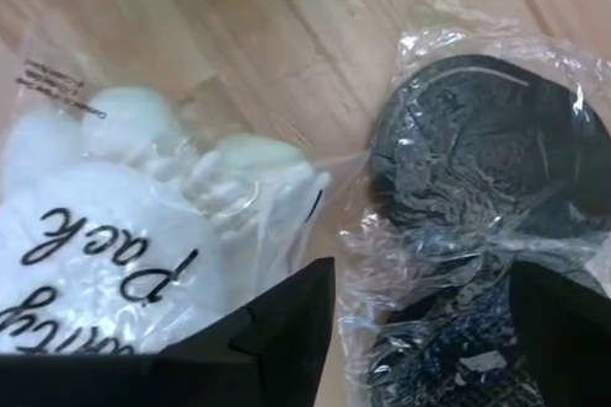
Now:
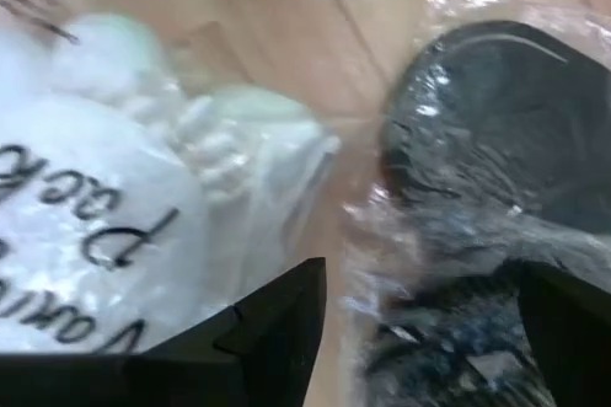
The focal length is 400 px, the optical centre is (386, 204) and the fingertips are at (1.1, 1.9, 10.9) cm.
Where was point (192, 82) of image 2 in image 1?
[200, 139]
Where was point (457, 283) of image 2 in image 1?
[445, 293]
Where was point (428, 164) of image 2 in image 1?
[411, 188]
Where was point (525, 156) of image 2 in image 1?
[498, 174]
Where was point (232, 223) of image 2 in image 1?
[243, 256]
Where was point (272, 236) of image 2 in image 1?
[277, 264]
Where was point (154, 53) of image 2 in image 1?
[168, 119]
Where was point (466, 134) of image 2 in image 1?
[443, 159]
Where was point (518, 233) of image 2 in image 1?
[495, 244]
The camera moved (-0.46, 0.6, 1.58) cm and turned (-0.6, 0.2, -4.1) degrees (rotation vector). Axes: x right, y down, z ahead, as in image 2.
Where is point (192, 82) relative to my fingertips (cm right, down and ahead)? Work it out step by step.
In image 1: (200, 139)
Lens distortion: small
With the camera's turn undone = (200, 139) rotated by (0.6, -0.2, 4.1) degrees = (203, 121)
Disparity in y = 121 − 82 = 39 px
Pixels from centre = 121 − 204 = -83 px
Depth = (focal length × move down − pixels from centre × move ahead) / disparity = (400 × 0.6 − (-83) × 1.58) / 39 = (240 − (-131.14)) / 39 = 371.14 / 39 = 9.5 cm
Right of the camera = (x − centre x) × depth / focal length = (192 − 386) × 9.5 / 400 = -4.6 cm
Down from the camera = (y − centre y) × depth / focal length = (82 − 204) × 9.5 / 400 = -2.9 cm
Offset = (right, down, depth) − fingertips = (-4.6, -2.9, 9.5) − (1.1, 1.9, 10.9) = (-5.7, -4.8, -1.4) cm
Between the fingers? no
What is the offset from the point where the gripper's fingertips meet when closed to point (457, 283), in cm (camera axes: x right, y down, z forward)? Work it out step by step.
In image 1: (445, 293)
Lens distortion: small
With the camera's turn undone = (445, 293) rotated by (0.6, -0.2, 4.1) degrees = (437, 293)
Disparity in x = 437 − 457 = -20 px
Pixels from centre = 437 − 386 = 51 px
Depth = (focal length × move right − pixels from centre × move ahead) / disparity = (400 × (-0.46) − 51 × 1.58) / (-20) = (-184 − 80.58) / (-20) = -264.58 / (-20) = 13.2 cm
Right of the camera = (x − centre x) × depth / focal length = (457 − 386) × 13.2 / 400 = 2.3 cm
Down from the camera = (y − centre y) × depth / focal length = (283 − 204) × 13.2 / 400 = 2.6 cm
Offset = (right, down, depth) − fingertips = (2.3, 2.6, 13.2) − (1.1, 1.9, 10.9) = (1.2, 0.7, 2.3) cm
Between the fingers? no
